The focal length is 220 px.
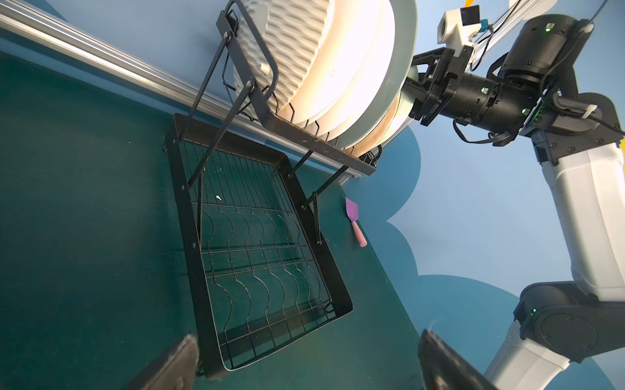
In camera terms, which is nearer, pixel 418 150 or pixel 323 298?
pixel 323 298

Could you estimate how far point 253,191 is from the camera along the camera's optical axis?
0.510m

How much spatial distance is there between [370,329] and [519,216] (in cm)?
49.7

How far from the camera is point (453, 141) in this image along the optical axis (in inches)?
27.50

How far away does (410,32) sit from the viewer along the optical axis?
24.7 centimetres

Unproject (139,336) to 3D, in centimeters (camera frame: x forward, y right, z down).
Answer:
(25.5, -19.7, 13.1)

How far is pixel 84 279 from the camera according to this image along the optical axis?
24.9cm

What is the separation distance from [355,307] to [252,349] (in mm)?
301

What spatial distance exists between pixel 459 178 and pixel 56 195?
0.892 metres

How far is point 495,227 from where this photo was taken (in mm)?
622

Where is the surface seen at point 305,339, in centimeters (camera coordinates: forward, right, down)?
(40.3, -0.4, 21.2)

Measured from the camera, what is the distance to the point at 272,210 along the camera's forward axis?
520 millimetres

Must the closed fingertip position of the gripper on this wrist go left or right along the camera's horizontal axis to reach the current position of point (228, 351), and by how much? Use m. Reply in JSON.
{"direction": "left", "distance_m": 0.110}

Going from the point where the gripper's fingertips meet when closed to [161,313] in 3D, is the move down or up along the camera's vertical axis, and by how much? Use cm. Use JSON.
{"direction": "down", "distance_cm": 6.6}

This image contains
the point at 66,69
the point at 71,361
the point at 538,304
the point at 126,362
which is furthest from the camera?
the point at 66,69

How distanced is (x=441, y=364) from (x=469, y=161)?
77.1cm

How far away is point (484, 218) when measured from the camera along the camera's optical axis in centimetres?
63.8

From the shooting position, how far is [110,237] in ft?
0.938

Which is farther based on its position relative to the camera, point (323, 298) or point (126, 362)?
point (323, 298)

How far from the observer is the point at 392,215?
80.0 centimetres

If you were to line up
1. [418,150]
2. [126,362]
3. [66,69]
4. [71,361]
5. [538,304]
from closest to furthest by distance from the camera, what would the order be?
[71,361] → [126,362] → [538,304] → [66,69] → [418,150]

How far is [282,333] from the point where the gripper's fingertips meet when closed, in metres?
0.318

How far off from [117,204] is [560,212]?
587 mm

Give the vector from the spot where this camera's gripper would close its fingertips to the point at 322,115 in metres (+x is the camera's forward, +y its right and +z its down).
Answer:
(0.163, 0.018, -0.161)

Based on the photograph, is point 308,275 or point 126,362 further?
point 308,275

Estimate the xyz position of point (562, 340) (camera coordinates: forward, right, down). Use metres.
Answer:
(0.272, 0.320, 0.145)

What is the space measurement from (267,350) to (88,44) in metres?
0.491
